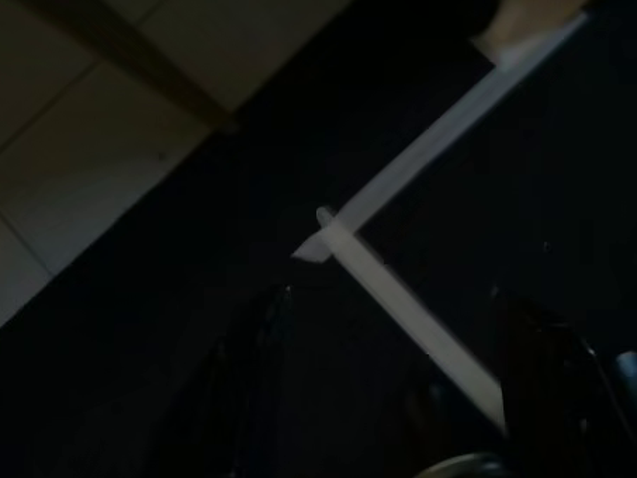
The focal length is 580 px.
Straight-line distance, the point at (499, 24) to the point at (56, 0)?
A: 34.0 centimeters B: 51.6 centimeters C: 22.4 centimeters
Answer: B
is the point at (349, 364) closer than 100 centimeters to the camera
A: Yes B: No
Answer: A
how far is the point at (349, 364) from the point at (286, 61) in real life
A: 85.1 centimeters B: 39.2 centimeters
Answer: B
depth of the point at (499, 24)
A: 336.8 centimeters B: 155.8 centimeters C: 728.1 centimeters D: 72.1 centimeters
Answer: D
